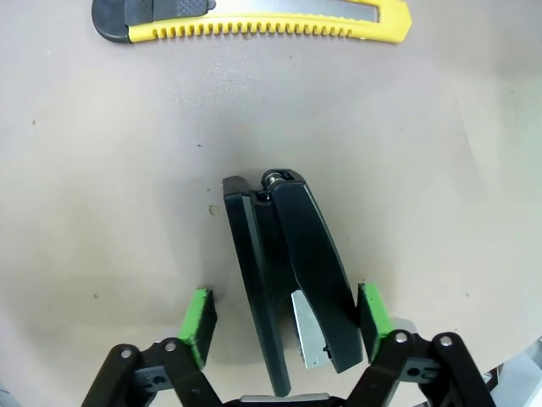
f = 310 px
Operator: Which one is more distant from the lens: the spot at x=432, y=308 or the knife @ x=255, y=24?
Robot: the spot at x=432, y=308
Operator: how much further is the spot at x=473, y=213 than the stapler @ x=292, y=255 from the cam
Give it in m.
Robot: The gap is 0.036 metres.
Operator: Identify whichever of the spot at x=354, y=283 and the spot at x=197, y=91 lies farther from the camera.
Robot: That would be the spot at x=354, y=283.
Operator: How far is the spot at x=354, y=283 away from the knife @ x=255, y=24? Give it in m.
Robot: ~0.142 metres
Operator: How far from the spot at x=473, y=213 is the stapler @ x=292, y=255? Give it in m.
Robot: About 0.123 metres, straight-line.
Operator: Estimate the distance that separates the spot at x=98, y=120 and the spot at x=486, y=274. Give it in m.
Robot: That's roughly 0.258 metres.
